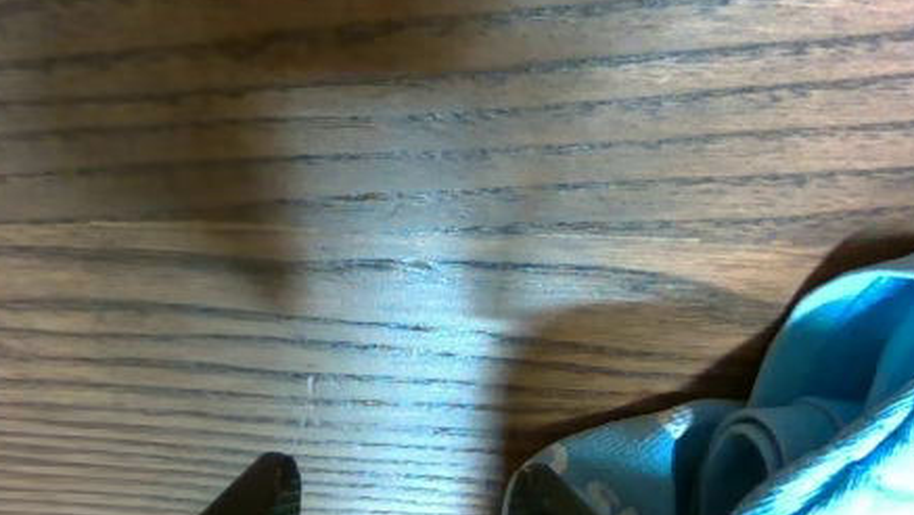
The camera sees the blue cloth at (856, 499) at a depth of 10 centimeters.
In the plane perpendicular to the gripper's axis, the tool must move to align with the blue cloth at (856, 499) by 7 centimeters right and 0 centimeters down.
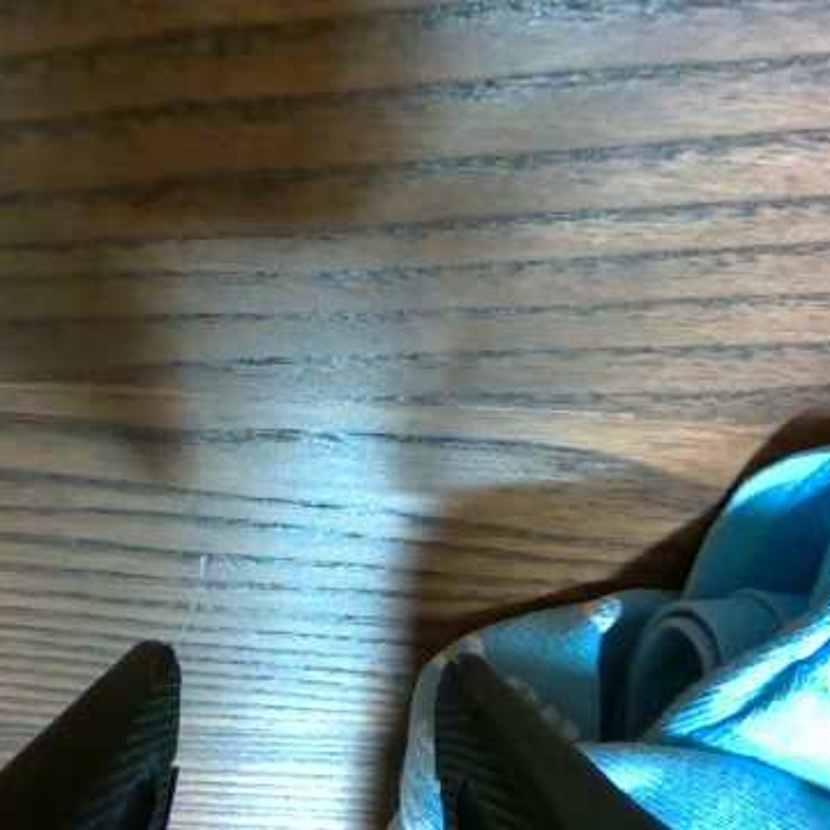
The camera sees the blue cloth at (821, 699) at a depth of 10 centimeters.
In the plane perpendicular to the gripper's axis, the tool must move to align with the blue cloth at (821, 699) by 7 centimeters right and 1 centimeter down.
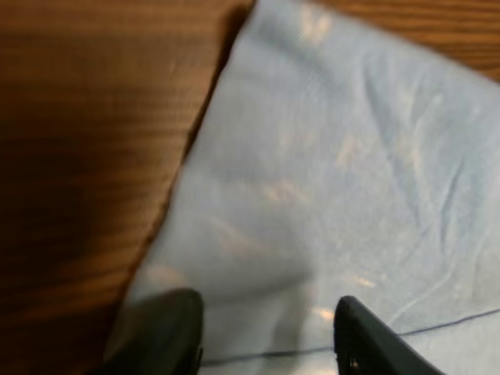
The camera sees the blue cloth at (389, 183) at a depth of 12 centimeters.
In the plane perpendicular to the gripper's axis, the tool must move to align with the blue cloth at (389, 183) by 4 centimeters right and 2 centimeters up.
